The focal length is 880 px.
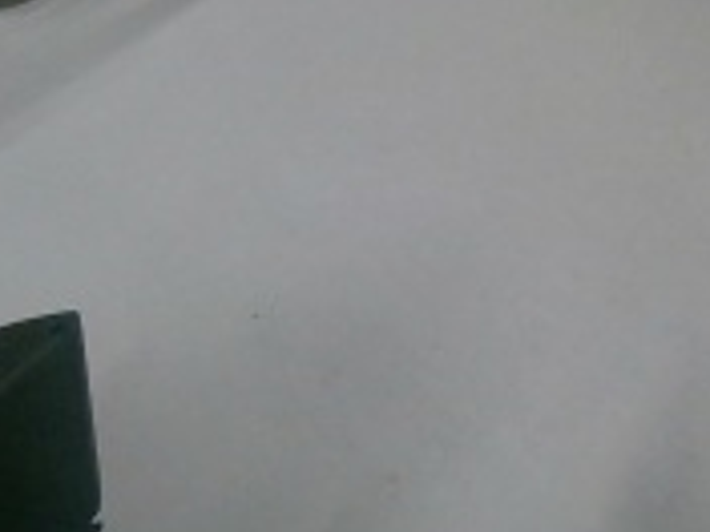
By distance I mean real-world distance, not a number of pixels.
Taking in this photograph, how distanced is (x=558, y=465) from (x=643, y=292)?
0.144 ft

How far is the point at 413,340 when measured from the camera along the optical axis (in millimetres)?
158

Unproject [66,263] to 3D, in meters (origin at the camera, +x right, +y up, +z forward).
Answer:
(-0.052, 0.000, 0.165)

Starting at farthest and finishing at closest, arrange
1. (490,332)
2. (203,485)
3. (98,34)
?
(98,34) > (490,332) > (203,485)

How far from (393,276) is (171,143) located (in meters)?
0.057

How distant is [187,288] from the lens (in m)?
0.163

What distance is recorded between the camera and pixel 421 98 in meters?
0.201

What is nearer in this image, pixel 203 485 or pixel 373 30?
pixel 203 485

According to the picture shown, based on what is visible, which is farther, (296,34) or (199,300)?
(296,34)

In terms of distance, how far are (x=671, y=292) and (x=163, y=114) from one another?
11.2cm

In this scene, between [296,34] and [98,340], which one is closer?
[98,340]

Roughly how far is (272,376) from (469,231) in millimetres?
51

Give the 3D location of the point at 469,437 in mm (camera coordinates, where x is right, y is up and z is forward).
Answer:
(20, -29, 146)

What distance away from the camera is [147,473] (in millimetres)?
139

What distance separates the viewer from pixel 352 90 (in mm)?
202

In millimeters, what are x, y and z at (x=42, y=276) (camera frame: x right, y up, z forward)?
(-56, -2, 163)

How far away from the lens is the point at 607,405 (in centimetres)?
15.1

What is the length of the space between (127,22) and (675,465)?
157mm

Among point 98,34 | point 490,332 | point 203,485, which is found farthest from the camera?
point 98,34

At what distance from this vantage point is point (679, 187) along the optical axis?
0.188 metres

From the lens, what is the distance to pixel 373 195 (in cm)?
18.1

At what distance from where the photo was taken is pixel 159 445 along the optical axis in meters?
0.142
